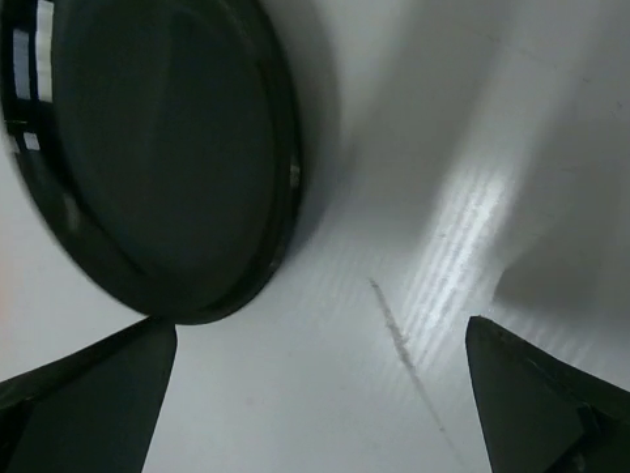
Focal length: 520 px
Which is farther from the spot the photo was taken from, the spot at pixel (250, 255) or the spot at pixel (119, 252)?
spot at pixel (119, 252)
camera to the spot at pixel (465, 339) longer than camera to the spot at pixel (128, 153)?
No.
From the camera, how far is the spot at pixel (381, 20), in cm? No need to be exact. Leave out the unit.
15
Distance of the spot at pixel (119, 252) relative to the spot at pixel (381, 20), in cm? No need to be exact. Leave out the unit.
15
farther from camera: the spot at pixel (533, 191) or the spot at pixel (292, 278)?
spot at pixel (292, 278)
What distance is there between the spot at pixel (533, 191) and the spot at pixel (250, 255), in cm? No need to be exact. Leave out the unit.
10
